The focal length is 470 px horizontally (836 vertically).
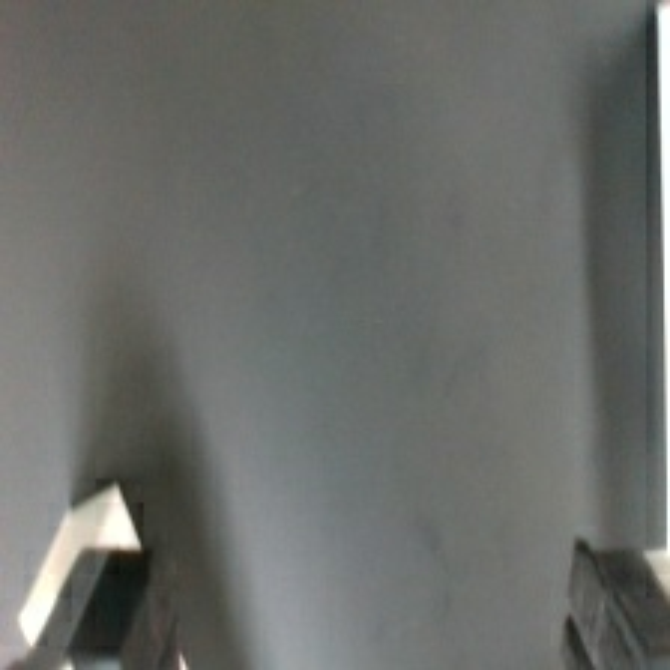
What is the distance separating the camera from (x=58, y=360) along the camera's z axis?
157 millimetres

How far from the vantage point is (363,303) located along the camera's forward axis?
0.157 m

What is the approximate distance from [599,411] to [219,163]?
0.459ft

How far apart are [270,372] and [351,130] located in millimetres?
53

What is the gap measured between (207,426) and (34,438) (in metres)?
0.059

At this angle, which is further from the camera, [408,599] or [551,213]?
[408,599]

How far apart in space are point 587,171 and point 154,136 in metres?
0.135

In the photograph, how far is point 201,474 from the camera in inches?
6.65

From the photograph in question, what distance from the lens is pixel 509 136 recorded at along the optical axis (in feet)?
0.482

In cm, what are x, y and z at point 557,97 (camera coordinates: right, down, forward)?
(6.7, -4.0, 14.5)

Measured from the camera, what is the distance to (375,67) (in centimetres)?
14.1

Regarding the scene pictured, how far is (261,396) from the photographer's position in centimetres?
16.3

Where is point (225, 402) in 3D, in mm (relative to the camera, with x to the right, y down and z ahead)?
(-39, 14, 163)

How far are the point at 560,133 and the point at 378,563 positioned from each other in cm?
10.6

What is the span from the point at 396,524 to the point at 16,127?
14.4cm

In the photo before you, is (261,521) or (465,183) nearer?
(465,183)

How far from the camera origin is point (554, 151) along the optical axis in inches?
5.86

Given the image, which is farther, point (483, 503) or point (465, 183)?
point (483, 503)

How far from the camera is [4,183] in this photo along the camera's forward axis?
144mm

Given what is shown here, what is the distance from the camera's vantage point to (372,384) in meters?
0.164

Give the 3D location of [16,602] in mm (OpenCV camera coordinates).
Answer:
(-121, 58, 177)
